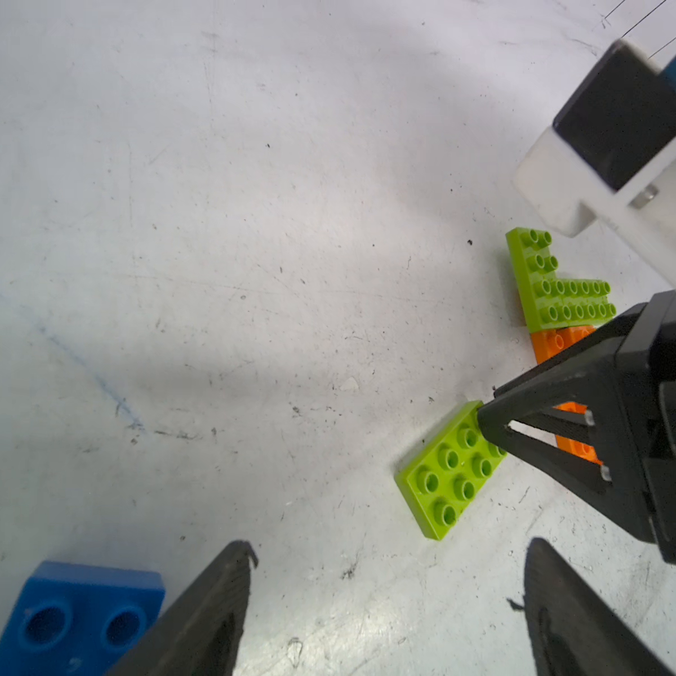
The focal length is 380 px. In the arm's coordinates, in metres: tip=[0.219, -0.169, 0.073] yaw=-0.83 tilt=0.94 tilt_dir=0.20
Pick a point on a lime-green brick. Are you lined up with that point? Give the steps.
Lime-green brick: at (453, 468)
Going straight down, the gripper lands at: (280, 524)
Error right in the picture: about 0.078 m
Error up in the picture: about 0.018 m
Picture right, in the arm's axes = (cos(yaw), sin(yaw)) = (cos(-0.83), sin(-0.83)) = (0.675, -0.738)
Picture up, in the arm's axes = (-sin(yaw), cos(yaw)) = (0.738, 0.675)
Move = error right * picture right + error up * picture up = 0.078 * (0.675, -0.738) + 0.018 * (0.738, 0.675) = (0.066, -0.045) m
New position = tip + move = (0.219, -0.169) + (0.066, -0.045) = (0.285, -0.214) m
Distance to move = sqrt(0.066^2 + (-0.045)^2) = 0.080 m
Lined up (within 0.02 m)? 0.080 >= 0.02, so no
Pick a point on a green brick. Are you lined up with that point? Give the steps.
Green brick: at (562, 303)
Going straight down, the gripper lands at: (280, 524)
Error right in the picture: about 0.175 m
Error up in the picture: about 0.113 m
Picture right, in the arm's axes = (cos(yaw), sin(yaw)) = (cos(-0.83), sin(-0.83)) = (0.675, -0.738)
Picture up, in the arm's axes = (-sin(yaw), cos(yaw)) = (0.738, 0.675)
Move = error right * picture right + error up * picture up = 0.175 * (0.675, -0.738) + 0.113 * (0.738, 0.675) = (0.202, -0.053) m
New position = tip + move = (0.219, -0.169) + (0.202, -0.053) = (0.421, -0.222) m
Distance to move = sqrt(0.202^2 + (-0.053)^2) = 0.209 m
Lined up (within 0.02 m)? 0.209 >= 0.02, so no
